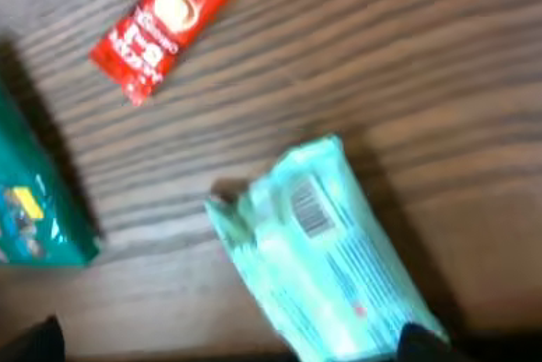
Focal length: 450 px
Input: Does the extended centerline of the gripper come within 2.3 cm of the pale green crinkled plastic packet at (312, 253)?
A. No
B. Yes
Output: A. No
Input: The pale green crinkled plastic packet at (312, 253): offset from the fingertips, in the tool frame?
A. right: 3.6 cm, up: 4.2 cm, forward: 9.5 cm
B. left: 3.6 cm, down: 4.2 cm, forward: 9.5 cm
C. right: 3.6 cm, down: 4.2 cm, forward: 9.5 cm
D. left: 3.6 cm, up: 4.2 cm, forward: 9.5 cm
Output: C. right: 3.6 cm, down: 4.2 cm, forward: 9.5 cm
